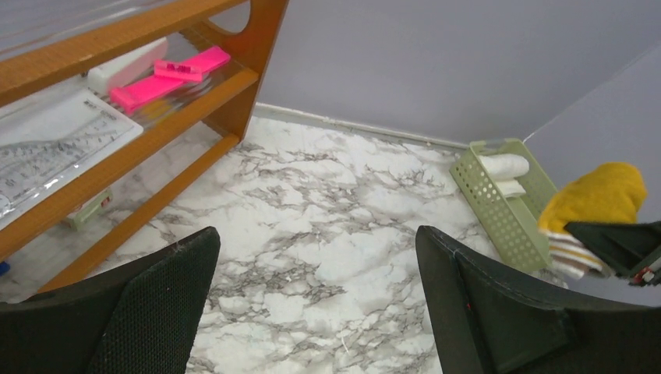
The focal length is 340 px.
Depth-wise, the spot at pixel (x=369, y=161) exceeds the spot at pixel (x=108, y=134) by thirty-seven centimetres.
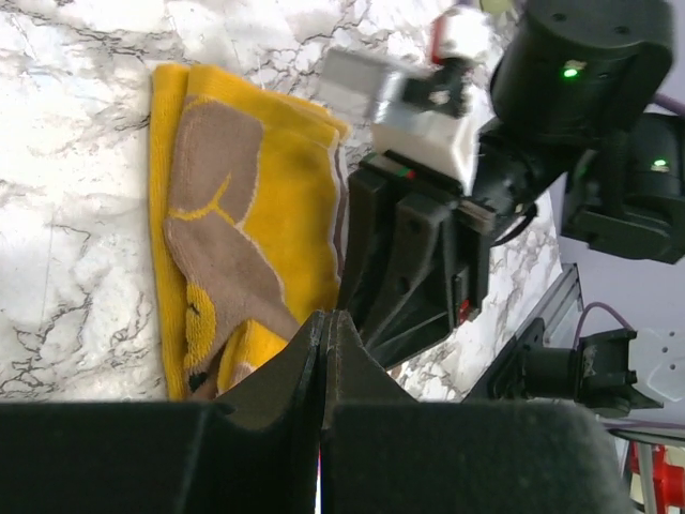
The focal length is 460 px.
Depth-wise, the spot at pixel (x=313, y=92) exceeds the spot at pixel (x=513, y=43) by ten centimetres.
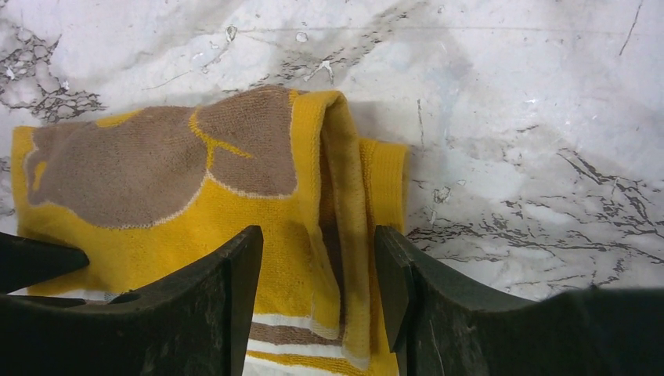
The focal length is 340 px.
Depth-wise, the spot at pixel (x=54, y=208) exceeds the spot at pixel (x=386, y=304) by eight centimetres.
